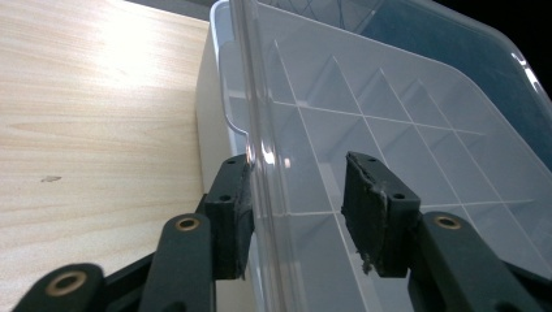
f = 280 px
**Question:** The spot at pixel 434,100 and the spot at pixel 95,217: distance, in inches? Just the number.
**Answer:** 12.0

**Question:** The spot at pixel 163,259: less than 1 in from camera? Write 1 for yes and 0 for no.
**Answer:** 0

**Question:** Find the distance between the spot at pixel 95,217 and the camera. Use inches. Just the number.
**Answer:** 6.2

